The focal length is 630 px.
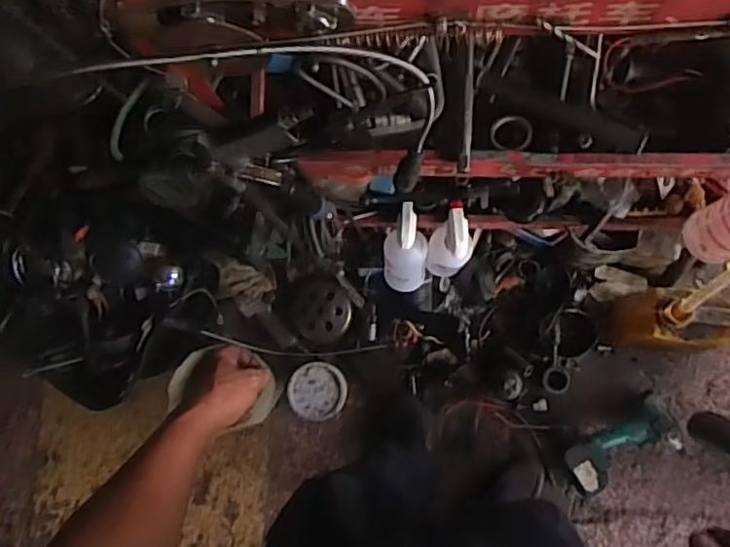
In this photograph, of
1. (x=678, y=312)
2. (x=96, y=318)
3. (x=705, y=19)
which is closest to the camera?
(x=705, y=19)

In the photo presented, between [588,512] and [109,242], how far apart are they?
109.5cm

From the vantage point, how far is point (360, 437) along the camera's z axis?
135.0 cm

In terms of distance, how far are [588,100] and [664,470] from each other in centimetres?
90.6

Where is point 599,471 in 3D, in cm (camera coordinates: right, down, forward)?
(45.6, 38.6, 123.0)

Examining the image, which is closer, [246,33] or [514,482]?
[246,33]

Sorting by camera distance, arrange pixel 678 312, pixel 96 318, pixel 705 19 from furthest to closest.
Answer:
pixel 96 318 → pixel 678 312 → pixel 705 19

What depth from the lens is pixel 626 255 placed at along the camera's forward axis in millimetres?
1212

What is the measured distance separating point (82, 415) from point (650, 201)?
1265mm

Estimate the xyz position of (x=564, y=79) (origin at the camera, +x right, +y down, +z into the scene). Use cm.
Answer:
(21.9, -21.4, 69.4)

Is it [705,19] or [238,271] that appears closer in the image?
[705,19]

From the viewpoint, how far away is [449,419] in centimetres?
133.6

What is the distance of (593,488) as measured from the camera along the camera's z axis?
1217 mm

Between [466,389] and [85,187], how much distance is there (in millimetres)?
867

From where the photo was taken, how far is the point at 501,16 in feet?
1.220

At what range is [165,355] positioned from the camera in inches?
49.80

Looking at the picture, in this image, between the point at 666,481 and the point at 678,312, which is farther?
the point at 666,481

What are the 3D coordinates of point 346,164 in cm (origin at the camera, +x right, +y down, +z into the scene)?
(-2.0, -11.9, 68.6)

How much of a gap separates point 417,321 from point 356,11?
0.997 metres

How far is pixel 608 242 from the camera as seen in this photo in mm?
1132

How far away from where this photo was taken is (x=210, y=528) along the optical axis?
4.502ft

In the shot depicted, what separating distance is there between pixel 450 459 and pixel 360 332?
328mm

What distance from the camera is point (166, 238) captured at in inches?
48.72
